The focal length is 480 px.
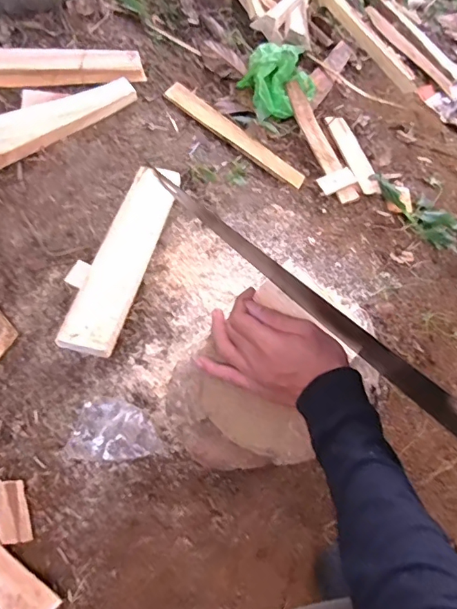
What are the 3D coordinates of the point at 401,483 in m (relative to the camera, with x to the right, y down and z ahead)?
(0.129, 0.132, 0.364)

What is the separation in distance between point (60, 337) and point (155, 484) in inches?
8.37

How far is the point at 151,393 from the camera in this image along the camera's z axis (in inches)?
25.21

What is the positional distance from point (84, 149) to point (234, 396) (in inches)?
18.56

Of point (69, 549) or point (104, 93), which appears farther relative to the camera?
point (104, 93)

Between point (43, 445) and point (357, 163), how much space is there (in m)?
0.724

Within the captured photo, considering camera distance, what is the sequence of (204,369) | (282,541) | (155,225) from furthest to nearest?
1. (155,225)
2. (282,541)
3. (204,369)

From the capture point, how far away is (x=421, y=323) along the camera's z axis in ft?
2.513

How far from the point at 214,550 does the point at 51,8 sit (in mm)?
845

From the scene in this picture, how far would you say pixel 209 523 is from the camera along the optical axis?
59.8 cm

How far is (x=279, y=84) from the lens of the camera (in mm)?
966

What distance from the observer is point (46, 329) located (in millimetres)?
668

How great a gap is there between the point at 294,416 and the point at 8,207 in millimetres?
499

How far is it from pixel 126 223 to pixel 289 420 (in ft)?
1.160

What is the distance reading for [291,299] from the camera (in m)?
0.491

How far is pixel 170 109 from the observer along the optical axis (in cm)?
81.4

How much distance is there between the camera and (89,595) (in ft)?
2.020

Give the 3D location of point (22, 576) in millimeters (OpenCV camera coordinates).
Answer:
(-243, 321, 619)

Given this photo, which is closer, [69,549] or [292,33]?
[69,549]

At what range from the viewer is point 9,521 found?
630 mm

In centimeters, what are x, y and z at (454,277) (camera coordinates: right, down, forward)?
(41.1, -5.1, 85.5)

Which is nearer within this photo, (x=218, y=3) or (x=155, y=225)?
(x=155, y=225)

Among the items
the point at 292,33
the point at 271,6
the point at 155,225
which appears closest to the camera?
the point at 155,225
